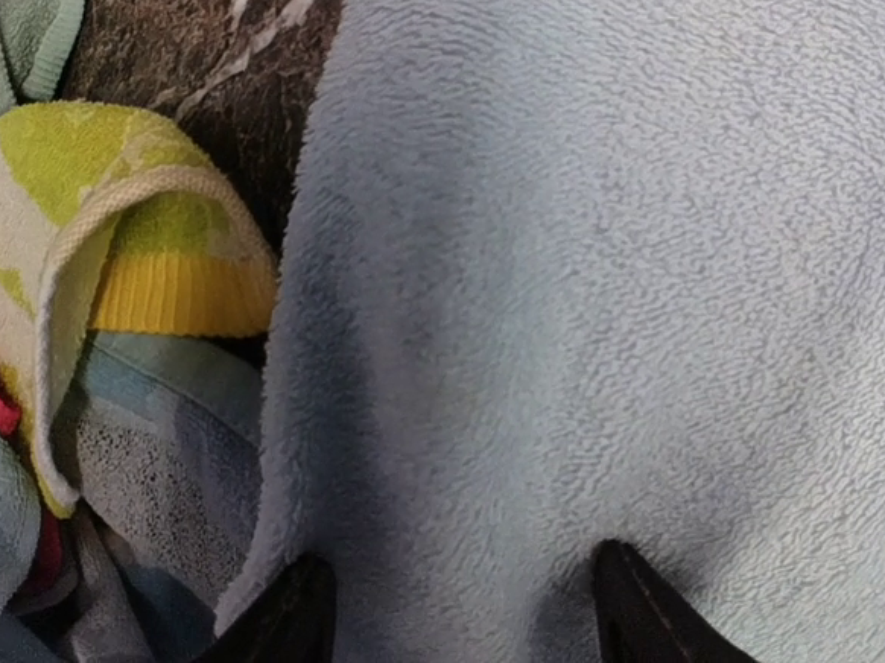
Prompt: So is the towel near (616, 275) left of the fingers, or right of them? Answer in a sentence.
Response: To center on the towel near (616, 275), the arm must translate right.

Prompt: As the gripper's camera sees it, which way, up or down, to aim at the towel near (616, 275)? Answer in a sentence.
Response: To point right at the towel near (616, 275), the image-frame shift for the gripper is up.

